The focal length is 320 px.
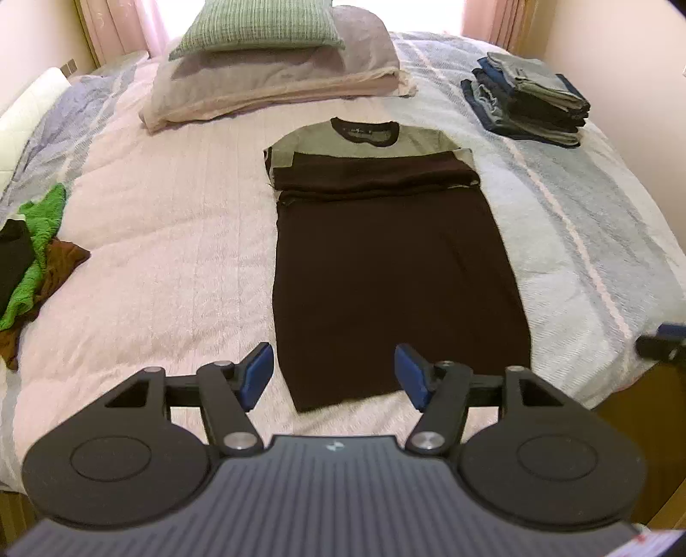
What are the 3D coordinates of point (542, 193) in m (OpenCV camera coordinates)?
(0.474, -0.179, 0.598)

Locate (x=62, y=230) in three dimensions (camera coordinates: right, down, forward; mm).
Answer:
(-653, -99, 549)

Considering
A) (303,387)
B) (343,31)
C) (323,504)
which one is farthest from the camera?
(343,31)

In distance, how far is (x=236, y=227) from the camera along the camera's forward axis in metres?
0.539

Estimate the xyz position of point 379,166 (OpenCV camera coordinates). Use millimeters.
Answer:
(87, -206, 596)

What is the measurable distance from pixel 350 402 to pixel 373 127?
1.875 feet

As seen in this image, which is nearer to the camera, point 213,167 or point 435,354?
point 435,354

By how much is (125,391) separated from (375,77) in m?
0.843

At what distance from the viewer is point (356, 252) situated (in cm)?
49.9

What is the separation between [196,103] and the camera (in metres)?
0.660

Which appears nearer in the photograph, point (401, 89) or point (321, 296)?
point (321, 296)

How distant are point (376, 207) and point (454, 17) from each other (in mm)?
1821

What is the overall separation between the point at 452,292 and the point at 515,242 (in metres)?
0.188

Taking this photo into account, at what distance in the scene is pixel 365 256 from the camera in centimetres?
49.4

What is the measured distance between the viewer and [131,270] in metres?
0.495

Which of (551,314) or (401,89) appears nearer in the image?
(551,314)

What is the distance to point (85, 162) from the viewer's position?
67.5 cm

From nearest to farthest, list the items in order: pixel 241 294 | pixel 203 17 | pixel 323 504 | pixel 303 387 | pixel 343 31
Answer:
pixel 323 504 < pixel 303 387 < pixel 241 294 < pixel 203 17 < pixel 343 31

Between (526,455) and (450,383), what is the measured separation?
0.119 feet

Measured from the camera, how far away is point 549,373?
38.7 cm

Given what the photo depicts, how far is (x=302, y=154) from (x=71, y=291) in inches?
21.78

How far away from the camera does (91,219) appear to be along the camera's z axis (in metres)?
0.563

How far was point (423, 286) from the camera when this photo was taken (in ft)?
1.515
